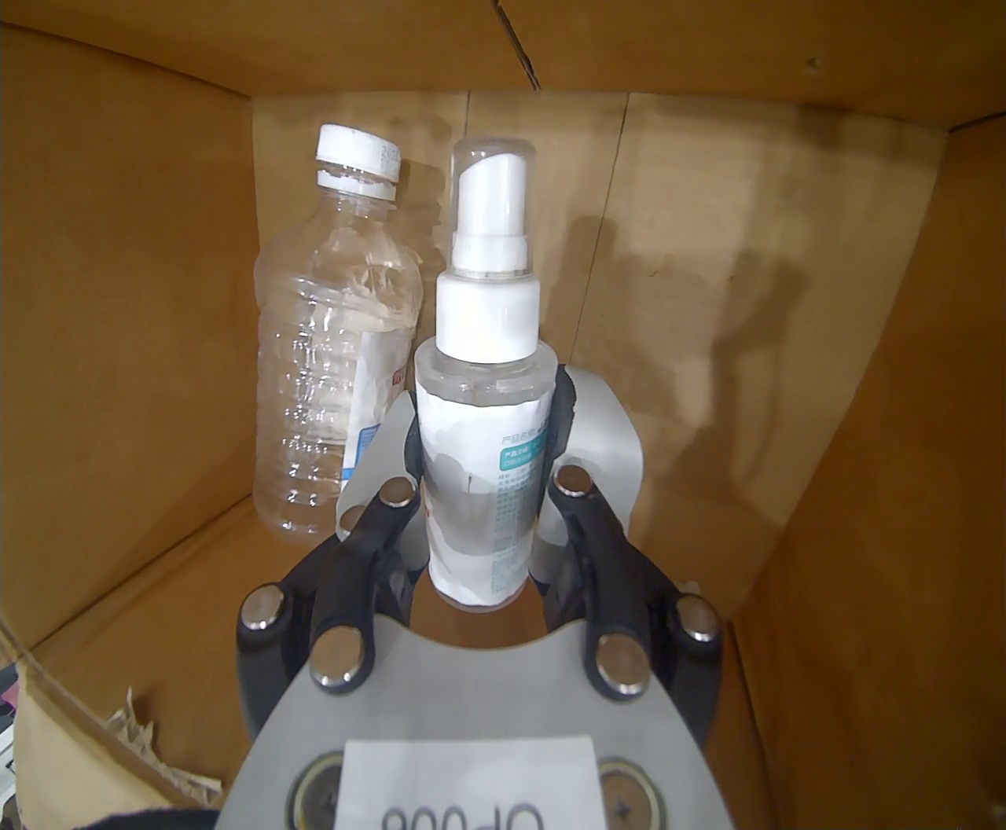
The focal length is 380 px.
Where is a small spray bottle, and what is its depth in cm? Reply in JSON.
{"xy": [487, 372], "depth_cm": 9.3}
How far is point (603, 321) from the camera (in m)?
0.157
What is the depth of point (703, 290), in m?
0.141
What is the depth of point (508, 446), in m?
0.097
